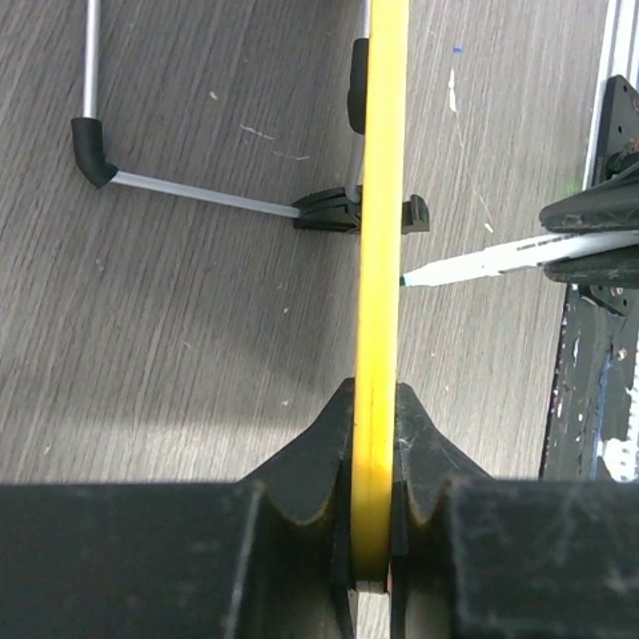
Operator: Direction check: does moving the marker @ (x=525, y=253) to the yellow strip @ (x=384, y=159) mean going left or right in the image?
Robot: Left.
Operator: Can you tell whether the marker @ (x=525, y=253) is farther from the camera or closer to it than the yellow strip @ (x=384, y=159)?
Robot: Farther.
